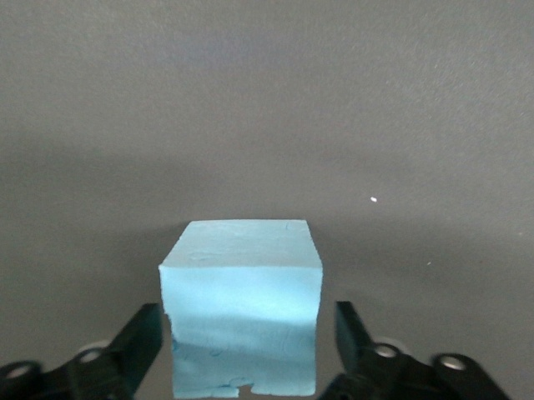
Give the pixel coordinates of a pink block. I don't see any pink block in this image.
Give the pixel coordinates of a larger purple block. There isn't a larger purple block in this view.
